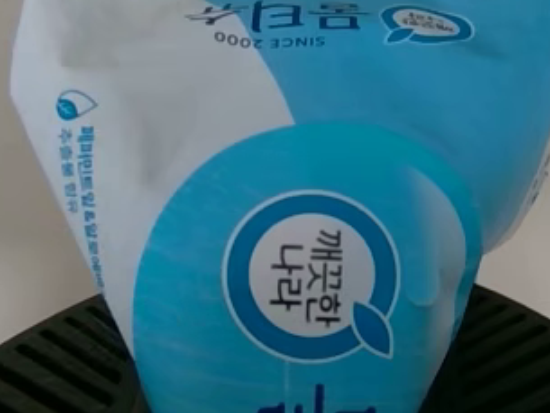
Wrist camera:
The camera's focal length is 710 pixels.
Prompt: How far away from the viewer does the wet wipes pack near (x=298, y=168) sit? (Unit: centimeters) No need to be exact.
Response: Depth: 8 centimeters.

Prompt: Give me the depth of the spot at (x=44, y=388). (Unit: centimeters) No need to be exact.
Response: Estimated at 9 centimeters.

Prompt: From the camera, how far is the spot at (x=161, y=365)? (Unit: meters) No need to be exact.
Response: 0.09 meters.

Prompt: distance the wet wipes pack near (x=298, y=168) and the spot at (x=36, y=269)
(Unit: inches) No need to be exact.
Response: The distance is about 4 inches.

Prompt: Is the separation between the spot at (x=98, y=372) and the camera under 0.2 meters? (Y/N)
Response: Y

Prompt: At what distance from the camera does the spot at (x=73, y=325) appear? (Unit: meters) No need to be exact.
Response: About 0.11 meters from the camera.

